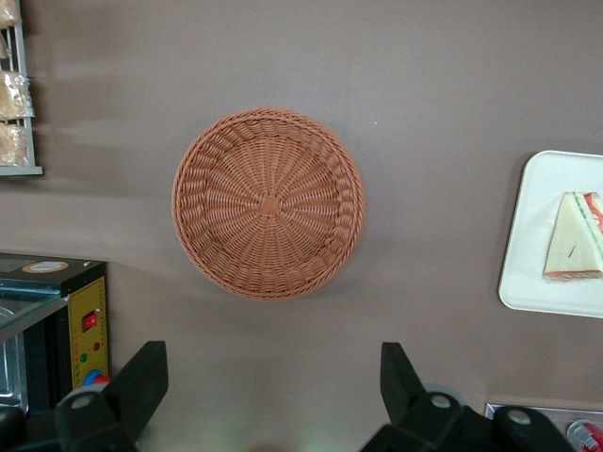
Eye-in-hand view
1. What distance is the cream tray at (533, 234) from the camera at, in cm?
About 59.5 cm
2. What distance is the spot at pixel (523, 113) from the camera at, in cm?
About 56.4 cm
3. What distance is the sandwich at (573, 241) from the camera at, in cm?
About 59.5 cm
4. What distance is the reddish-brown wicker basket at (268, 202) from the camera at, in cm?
About 59.4 cm
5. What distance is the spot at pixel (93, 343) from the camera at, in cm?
About 60.3 cm
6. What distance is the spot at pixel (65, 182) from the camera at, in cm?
About 60.9 cm
